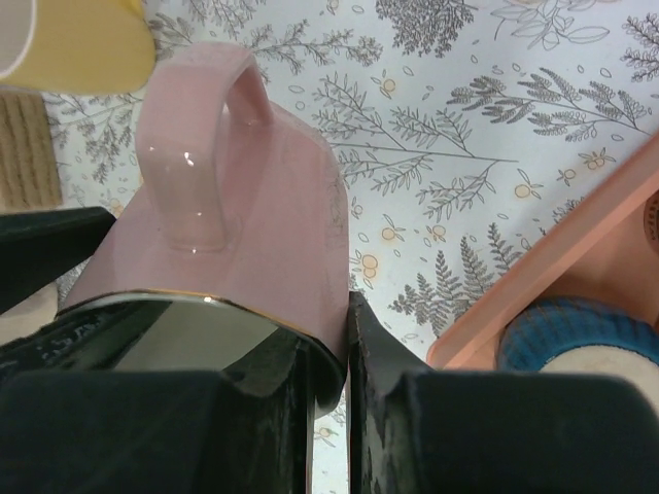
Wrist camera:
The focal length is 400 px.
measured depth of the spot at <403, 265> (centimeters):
28
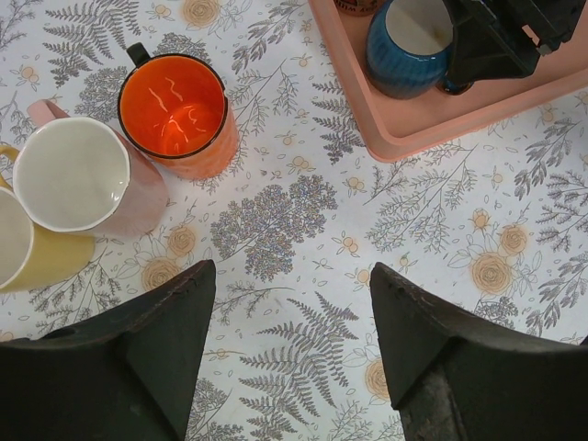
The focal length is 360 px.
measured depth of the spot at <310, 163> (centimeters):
37
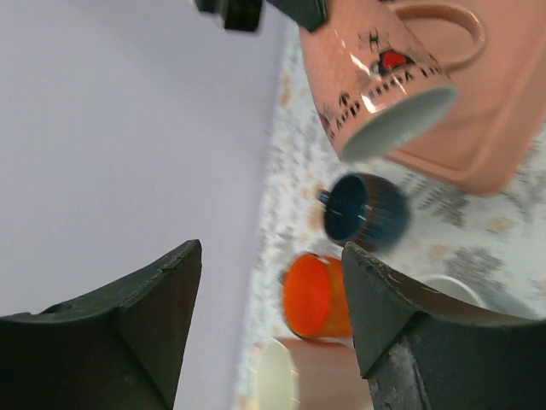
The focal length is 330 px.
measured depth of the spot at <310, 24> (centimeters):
18
